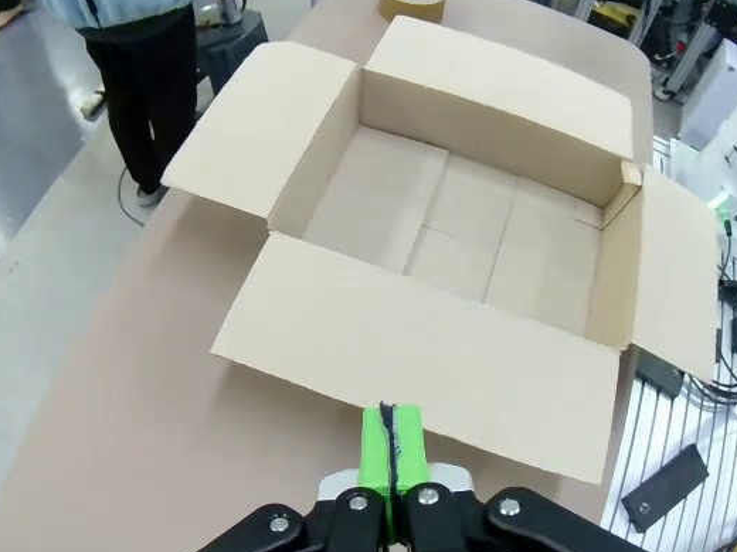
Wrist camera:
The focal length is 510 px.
Need to know the nearer one: pixel (74, 511) or pixel (61, 276).
Pixel (74, 511).
Measure the straight-line distance from pixel (61, 276) to pixel (271, 414).
53 inches.
How far into the scene is pixel (271, 414), counting from the camera?
19 inches.
